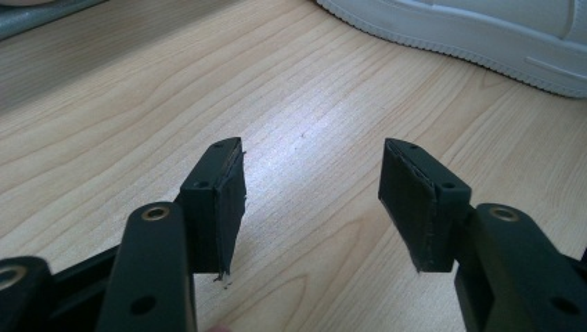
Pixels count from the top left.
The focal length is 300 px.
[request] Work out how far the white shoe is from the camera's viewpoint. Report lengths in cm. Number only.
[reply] 19.4
